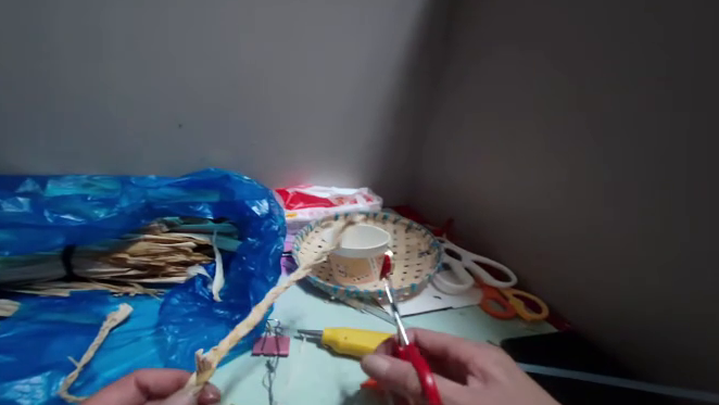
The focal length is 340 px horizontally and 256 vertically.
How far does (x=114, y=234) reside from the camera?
0.322 meters

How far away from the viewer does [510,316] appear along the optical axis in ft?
1.215

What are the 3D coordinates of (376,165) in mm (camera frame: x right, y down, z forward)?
(25, -82, 603)

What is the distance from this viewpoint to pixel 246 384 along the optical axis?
0.812 ft

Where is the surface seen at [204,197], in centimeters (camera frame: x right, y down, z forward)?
(-18.0, -0.9, 36.9)

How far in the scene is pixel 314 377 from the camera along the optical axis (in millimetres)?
265

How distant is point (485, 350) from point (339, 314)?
0.181 metres

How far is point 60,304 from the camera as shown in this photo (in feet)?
0.952

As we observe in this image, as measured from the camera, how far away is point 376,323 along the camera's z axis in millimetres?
344

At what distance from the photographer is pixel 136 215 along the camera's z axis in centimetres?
32.9

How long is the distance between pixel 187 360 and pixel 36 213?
242 mm

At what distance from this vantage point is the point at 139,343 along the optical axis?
0.869 feet

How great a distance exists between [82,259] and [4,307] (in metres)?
0.099

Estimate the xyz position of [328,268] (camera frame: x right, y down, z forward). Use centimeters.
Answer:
(-3.9, 11.2, 42.2)

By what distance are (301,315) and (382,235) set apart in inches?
5.67

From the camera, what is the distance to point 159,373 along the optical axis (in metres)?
0.143
